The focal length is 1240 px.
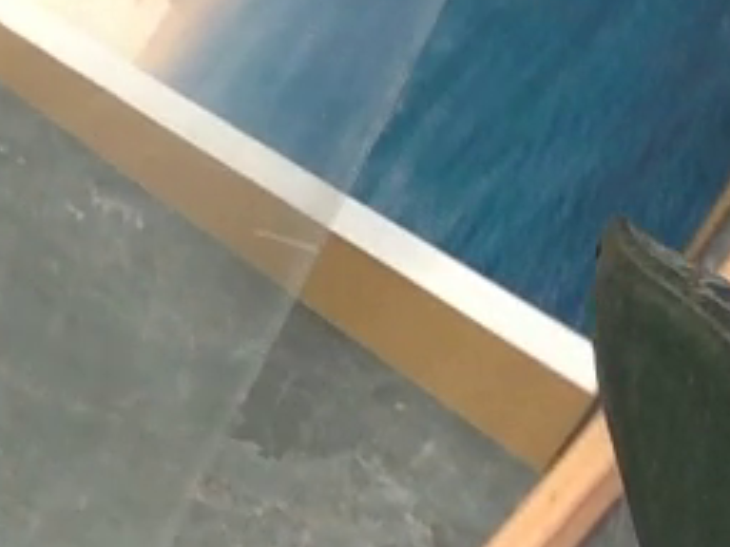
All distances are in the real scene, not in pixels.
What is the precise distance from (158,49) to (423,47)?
0.130m

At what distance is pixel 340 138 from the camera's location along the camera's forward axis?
53.6 cm

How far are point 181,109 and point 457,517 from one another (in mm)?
220

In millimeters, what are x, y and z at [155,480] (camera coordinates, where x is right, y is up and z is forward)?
(-87, -83, 511)

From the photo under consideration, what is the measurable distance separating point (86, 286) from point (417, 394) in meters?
0.159

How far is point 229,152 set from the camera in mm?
549

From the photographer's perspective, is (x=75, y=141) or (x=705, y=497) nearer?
(x=705, y=497)

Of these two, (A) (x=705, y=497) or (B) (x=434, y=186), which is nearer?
(A) (x=705, y=497)

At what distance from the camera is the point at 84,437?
52.4 centimetres

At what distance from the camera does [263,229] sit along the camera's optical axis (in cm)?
53.2

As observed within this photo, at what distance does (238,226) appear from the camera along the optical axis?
21.11 inches

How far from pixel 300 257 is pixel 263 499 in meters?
0.100

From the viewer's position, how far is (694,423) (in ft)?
0.393

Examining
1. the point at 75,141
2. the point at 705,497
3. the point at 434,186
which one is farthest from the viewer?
the point at 75,141

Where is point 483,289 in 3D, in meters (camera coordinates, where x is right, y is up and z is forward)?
(0.045, -0.005, 0.498)

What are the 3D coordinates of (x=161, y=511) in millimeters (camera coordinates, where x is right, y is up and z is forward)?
(-83, -94, 505)

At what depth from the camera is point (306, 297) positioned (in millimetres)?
517

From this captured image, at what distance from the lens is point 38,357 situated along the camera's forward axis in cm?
54.2

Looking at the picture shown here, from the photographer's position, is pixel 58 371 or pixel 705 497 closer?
pixel 705 497

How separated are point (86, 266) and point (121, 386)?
6.0cm

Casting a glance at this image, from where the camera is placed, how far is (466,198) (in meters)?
0.512

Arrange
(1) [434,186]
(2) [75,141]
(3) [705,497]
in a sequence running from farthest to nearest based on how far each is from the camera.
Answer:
(2) [75,141]
(1) [434,186]
(3) [705,497]
